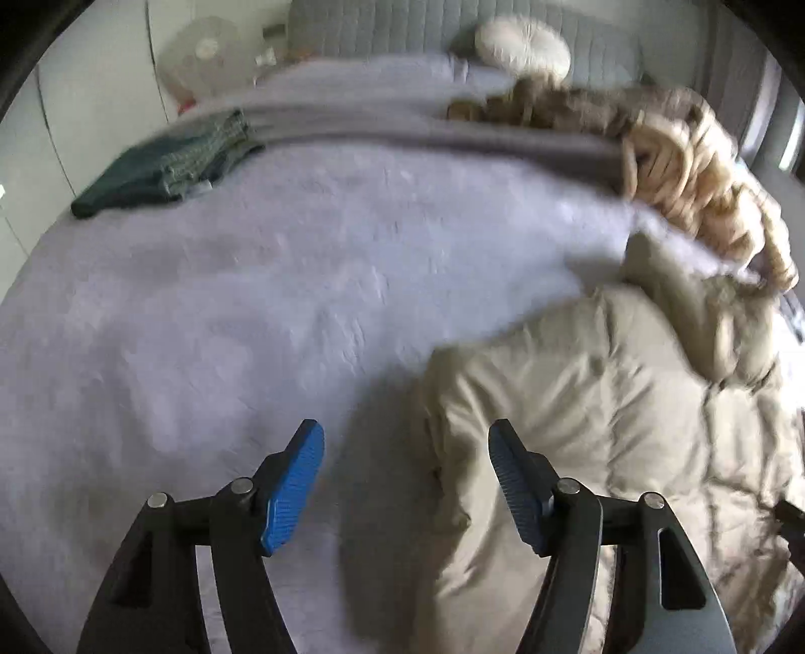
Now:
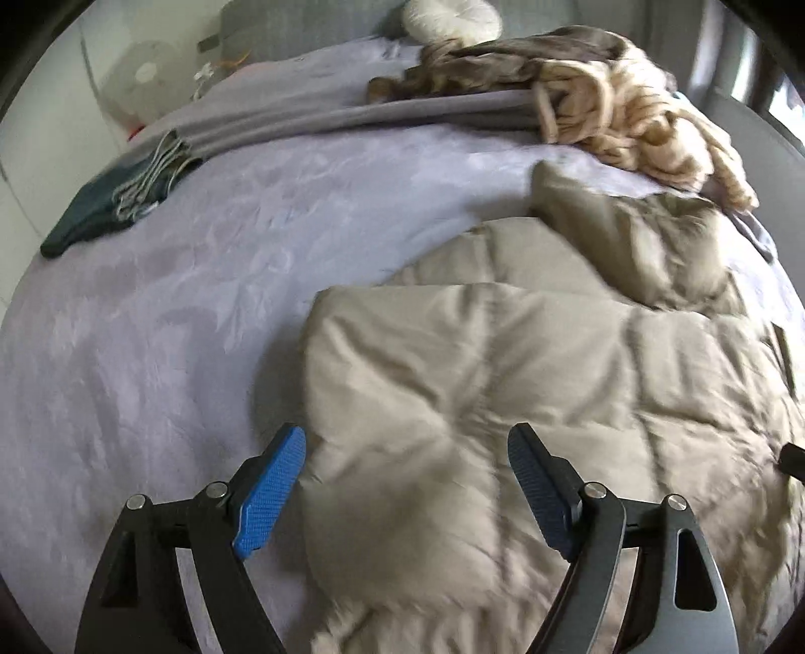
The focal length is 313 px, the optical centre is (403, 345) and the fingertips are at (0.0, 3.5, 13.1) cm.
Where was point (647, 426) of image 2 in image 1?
[710, 497]
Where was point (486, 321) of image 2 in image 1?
[611, 396]
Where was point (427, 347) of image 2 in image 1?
[562, 420]
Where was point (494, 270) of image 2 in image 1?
[611, 344]
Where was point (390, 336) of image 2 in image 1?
[526, 407]
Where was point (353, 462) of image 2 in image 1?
[486, 538]
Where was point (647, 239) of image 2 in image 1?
[723, 323]
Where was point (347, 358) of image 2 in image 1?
[484, 430]
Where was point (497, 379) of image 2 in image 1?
[618, 453]
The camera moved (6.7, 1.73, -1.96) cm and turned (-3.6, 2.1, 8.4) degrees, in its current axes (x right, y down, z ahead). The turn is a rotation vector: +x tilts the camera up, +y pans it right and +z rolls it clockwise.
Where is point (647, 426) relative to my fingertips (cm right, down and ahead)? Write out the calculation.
Match in image 1: (710, 497)
Lens distortion: too large to triangulate
Depth ≈ 13.9 cm
Right of the camera ≈ 14.5 cm
Down from the camera ≈ 4.8 cm
From the fingertips = (right, down, depth) − fingertips = (14.5, 4.8, 13.9) − (0.0, 3.5, 13.1) = (14.5, 1.3, 0.8) cm
Between the fingers? no
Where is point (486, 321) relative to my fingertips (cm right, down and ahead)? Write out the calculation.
Match in image 1: (611, 396)
Lens distortion: too large to triangulate
Depth ≈ 17.3 cm
Right of the camera = (x − centre x) × depth / focal length = (486 − 403) × 17.3 / 313 = 4.6 cm
Down from the camera = (y − centre y) × depth / focal length = (321 − 345) × 17.3 / 313 = -1.3 cm
From the fingertips = (right, down, depth) − fingertips = (4.6, -1.3, 17.3) − (0.0, 3.5, 13.1) = (4.6, -4.8, 4.2) cm
Between the fingers? no
